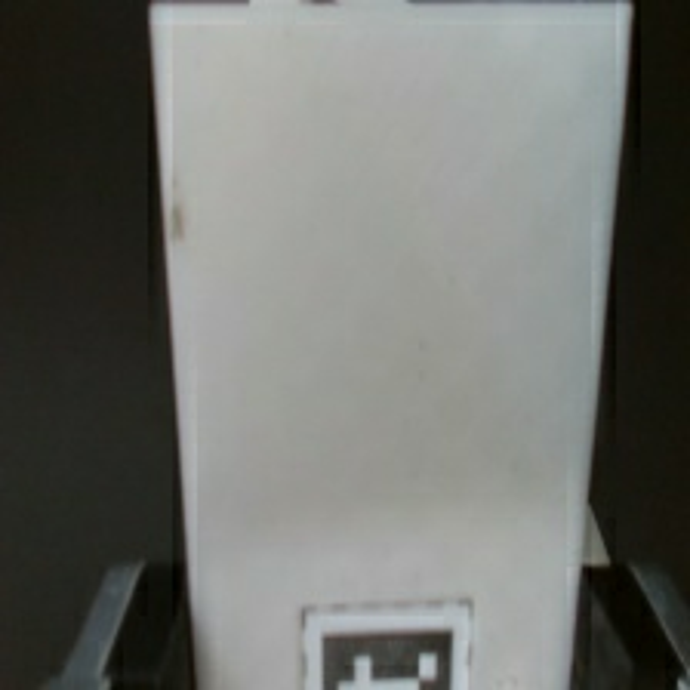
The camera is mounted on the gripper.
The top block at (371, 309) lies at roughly 55 millimetres from the camera.
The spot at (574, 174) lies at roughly 61 millimetres from the camera.
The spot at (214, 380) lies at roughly 56 millimetres from the camera.
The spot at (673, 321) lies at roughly 229 millimetres from the camera.
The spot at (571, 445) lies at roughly 68 millimetres from the camera.
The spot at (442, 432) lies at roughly 57 millimetres from the camera.
